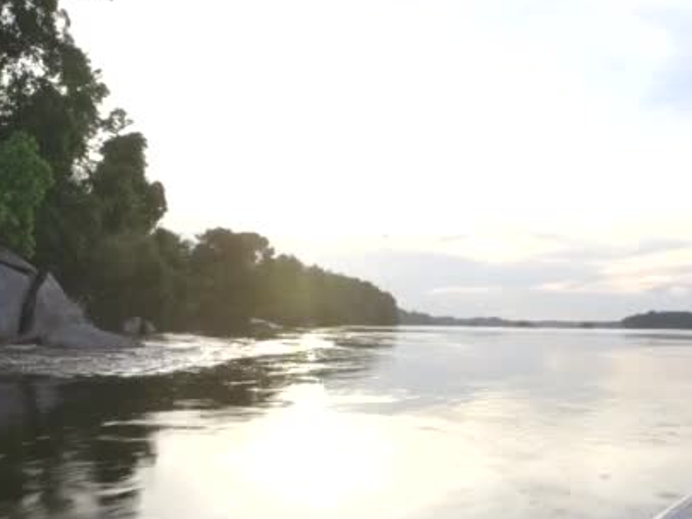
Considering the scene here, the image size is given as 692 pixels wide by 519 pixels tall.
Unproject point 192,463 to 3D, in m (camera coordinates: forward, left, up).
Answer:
(6.89, 1.52, -2.02)

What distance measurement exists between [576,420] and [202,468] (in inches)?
248

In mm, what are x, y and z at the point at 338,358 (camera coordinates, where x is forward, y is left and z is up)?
(24236, 285, -3432)

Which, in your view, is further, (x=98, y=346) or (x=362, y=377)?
(x=98, y=346)

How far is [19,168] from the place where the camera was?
22.1m

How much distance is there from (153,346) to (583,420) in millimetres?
18107

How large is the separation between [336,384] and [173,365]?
558cm

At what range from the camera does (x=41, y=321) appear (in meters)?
21.9

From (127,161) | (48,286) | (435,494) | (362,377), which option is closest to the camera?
(435,494)

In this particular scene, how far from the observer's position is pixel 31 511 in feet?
16.6

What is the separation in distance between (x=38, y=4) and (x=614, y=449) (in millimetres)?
29913

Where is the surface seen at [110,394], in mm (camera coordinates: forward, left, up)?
(11934, 4076, -2341)

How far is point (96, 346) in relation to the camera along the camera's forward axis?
74.1ft

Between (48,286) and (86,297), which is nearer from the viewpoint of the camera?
(48,286)

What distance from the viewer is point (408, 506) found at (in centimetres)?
563

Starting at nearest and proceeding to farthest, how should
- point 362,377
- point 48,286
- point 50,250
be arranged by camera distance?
1. point 362,377
2. point 48,286
3. point 50,250

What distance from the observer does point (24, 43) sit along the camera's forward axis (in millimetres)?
29916

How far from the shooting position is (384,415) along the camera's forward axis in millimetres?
10784

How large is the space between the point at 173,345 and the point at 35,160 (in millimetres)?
9103

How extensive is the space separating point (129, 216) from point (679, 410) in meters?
32.9

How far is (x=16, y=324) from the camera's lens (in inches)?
823

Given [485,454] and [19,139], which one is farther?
[19,139]

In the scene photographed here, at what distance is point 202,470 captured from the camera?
6.63 metres
